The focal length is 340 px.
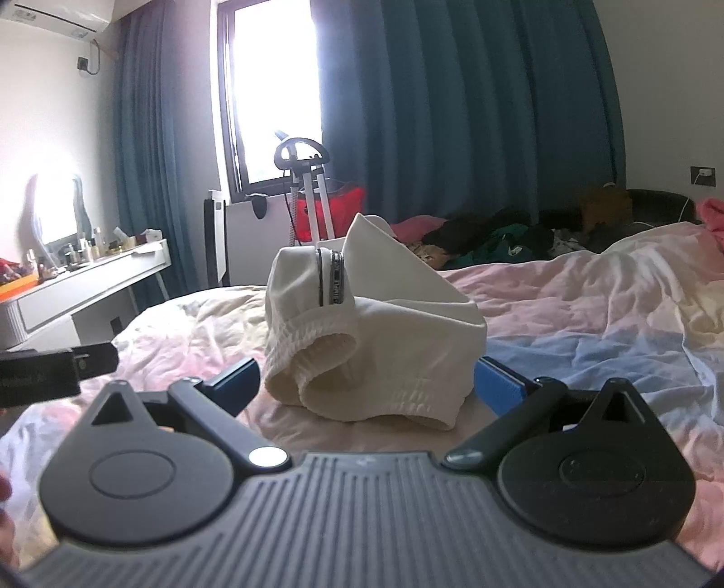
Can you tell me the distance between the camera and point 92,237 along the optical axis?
1.519 metres

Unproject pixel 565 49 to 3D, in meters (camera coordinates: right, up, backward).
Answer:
(1.259, 1.529, -1.422)

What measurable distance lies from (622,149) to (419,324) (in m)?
2.248

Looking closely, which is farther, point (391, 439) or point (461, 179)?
point (461, 179)

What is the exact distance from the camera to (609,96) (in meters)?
1.475

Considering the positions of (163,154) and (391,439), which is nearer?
(391,439)

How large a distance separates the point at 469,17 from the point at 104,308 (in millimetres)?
2759

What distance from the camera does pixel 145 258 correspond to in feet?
5.375

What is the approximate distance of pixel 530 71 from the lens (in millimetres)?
1487

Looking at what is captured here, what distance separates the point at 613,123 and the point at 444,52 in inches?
46.59

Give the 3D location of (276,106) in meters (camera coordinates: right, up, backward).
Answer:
(-0.551, 1.117, -1.762)

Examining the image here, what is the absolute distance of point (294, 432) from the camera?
30.4 cm

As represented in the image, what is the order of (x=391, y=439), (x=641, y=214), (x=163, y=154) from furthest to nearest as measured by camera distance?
(x=163, y=154) → (x=641, y=214) → (x=391, y=439)

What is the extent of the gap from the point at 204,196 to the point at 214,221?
958 millimetres

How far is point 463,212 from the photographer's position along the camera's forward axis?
5.451 ft

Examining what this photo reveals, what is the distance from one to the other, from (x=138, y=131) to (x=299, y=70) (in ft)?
3.997

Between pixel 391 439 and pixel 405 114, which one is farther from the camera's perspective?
pixel 405 114

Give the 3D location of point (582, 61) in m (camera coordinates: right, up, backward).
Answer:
(1.385, 1.479, -1.430)

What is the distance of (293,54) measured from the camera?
5.439ft

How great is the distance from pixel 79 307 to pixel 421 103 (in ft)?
6.228

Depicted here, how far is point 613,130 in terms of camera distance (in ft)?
5.005

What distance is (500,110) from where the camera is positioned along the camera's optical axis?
5.051 ft

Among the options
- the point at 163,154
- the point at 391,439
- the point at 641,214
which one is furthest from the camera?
the point at 163,154
